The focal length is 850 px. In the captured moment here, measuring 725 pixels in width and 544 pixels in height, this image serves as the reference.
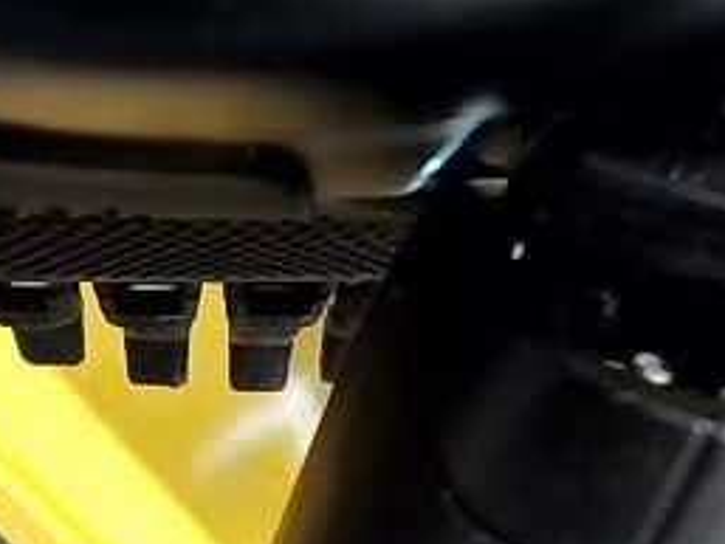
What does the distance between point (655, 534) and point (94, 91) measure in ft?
0.152

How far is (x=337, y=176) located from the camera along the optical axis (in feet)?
0.211

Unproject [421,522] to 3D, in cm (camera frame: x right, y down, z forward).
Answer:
(0.4, 1.9, 6.3)

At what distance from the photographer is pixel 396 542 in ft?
0.210

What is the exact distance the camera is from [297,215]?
0.069 m

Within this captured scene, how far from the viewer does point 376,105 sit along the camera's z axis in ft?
0.190

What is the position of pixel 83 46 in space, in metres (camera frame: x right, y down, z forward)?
(-0.017, -0.013, 0.052)

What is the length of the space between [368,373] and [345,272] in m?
0.017

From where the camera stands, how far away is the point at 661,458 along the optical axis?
0.057 metres

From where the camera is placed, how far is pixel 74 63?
5.3 centimetres

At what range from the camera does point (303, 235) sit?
0.079 meters

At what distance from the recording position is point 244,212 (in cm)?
6.9

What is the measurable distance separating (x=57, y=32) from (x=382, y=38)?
1.9 cm

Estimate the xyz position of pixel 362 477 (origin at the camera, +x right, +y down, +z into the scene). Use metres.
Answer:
(0.000, 0.016, 0.067)

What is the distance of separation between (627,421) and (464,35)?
0.085 ft

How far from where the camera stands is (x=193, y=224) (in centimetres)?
7.6
